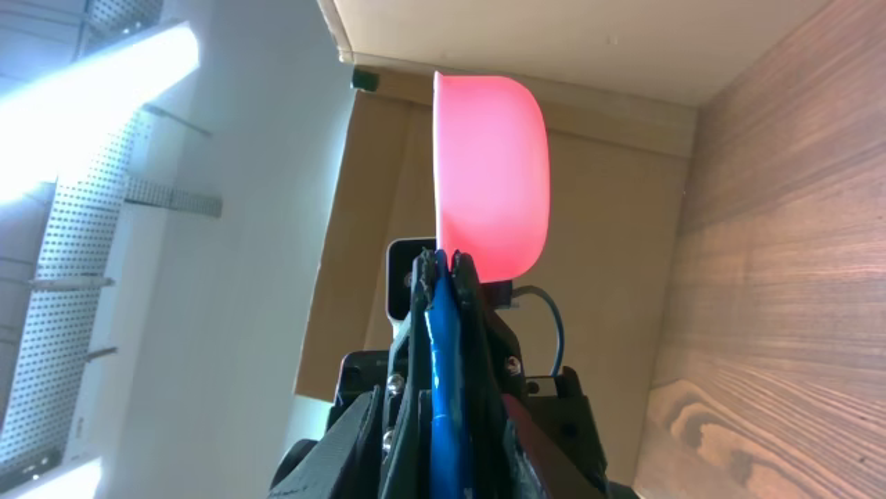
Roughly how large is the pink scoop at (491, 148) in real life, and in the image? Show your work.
Actual span: about 6.5 cm
Edges: (491, 76), (491, 280)
Apparent span = 280 - 76 = 204 px
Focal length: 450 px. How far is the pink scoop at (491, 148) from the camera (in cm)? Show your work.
Distance from the camera = focal length * actual span / apparent span = 450 * 6.5 / 204 = 14.3 cm
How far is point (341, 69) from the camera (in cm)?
221.6
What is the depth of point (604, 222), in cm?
94.1
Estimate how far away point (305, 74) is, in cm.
223.0
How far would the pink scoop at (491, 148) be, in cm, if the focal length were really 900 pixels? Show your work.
Distance from the camera = focal length * actual span / apparent span = 900 * 6.5 / 204 = 28.7 cm
